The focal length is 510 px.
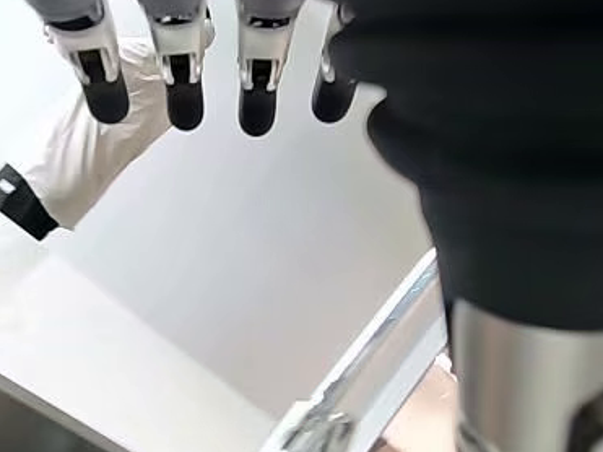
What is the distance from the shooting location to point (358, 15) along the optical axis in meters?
0.06

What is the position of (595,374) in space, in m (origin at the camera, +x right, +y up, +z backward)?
(0.042, -0.022, -0.079)

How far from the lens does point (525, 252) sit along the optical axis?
6.7 cm

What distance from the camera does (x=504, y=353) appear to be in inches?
3.13

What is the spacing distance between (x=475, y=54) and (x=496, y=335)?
4.3cm

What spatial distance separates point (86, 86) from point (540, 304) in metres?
0.13

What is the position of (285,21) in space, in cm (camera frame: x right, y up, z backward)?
(-0.4, 4.6, -11.2)

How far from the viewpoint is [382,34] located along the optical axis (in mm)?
60

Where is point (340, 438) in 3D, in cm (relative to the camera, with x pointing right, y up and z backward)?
(2.8, -16.5, -40.6)

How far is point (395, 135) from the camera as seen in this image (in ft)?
0.23

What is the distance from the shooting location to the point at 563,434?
0.09 metres

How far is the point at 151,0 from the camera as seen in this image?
0.348 feet

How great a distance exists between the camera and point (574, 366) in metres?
0.08

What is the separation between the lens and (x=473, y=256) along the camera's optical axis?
7.1 cm

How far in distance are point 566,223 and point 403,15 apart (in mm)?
31

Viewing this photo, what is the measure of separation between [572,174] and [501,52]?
16 millimetres
